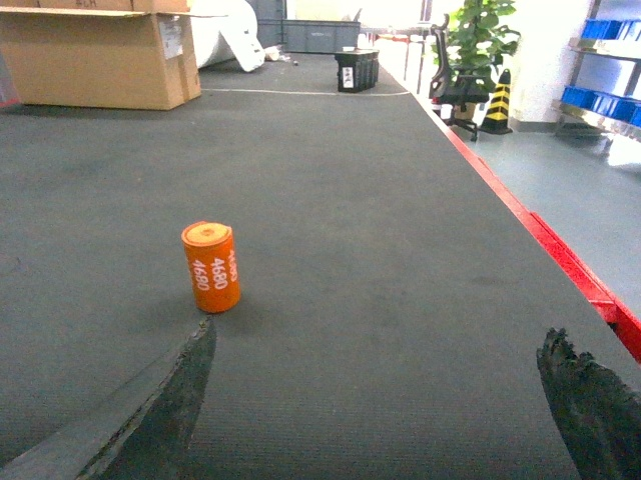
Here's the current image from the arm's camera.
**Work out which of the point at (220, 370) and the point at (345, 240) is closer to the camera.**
The point at (220, 370).

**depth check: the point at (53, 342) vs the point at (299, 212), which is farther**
The point at (299, 212).

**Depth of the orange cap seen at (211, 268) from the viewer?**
14.3 inches.

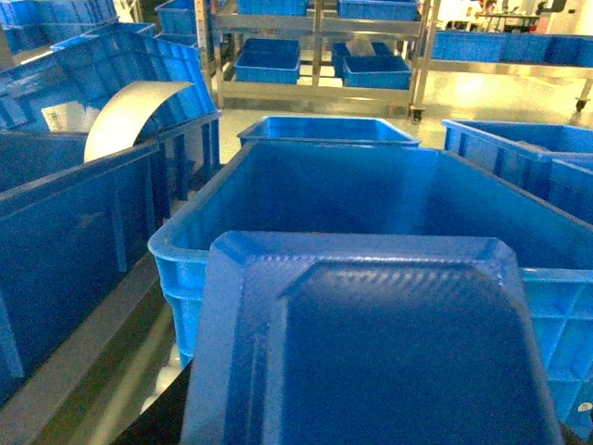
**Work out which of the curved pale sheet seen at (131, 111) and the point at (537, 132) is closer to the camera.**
The curved pale sheet seen at (131, 111).

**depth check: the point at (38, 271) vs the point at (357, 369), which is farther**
The point at (38, 271).

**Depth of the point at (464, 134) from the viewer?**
34.2 inches.

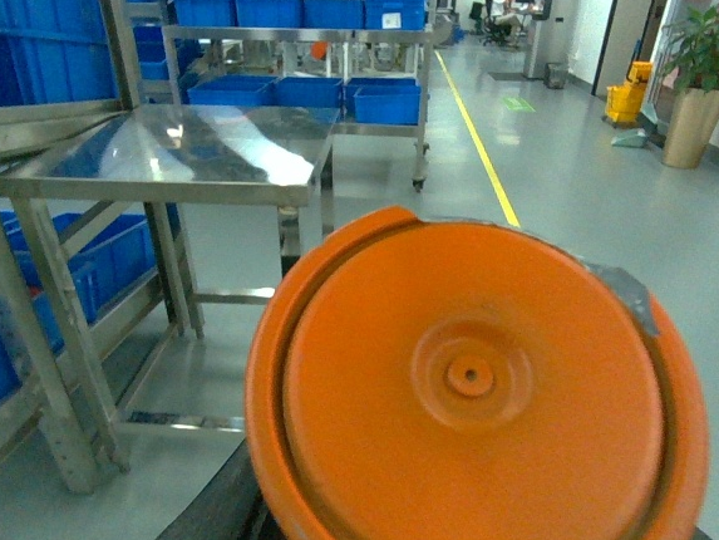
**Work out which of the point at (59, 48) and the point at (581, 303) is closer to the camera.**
The point at (581, 303).

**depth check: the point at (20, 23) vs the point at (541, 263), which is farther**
The point at (20, 23).

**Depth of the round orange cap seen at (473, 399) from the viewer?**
2.7 inches.

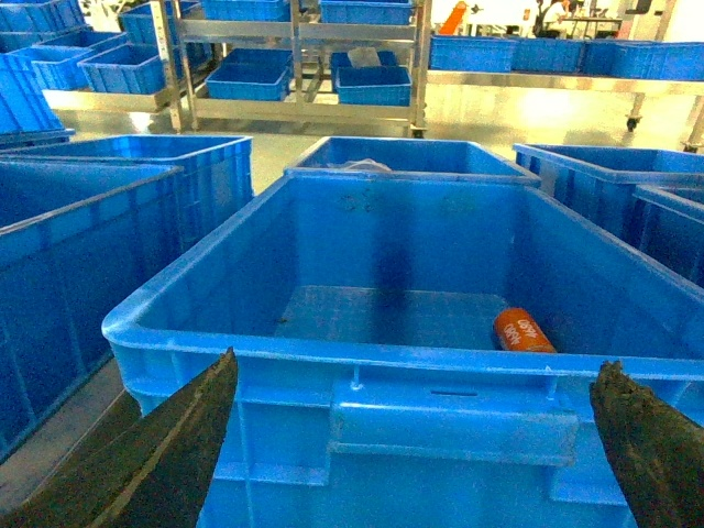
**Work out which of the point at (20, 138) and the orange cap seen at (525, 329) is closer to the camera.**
The orange cap seen at (525, 329).

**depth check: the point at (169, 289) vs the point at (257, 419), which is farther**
The point at (169, 289).

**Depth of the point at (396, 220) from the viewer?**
23.0 inches.

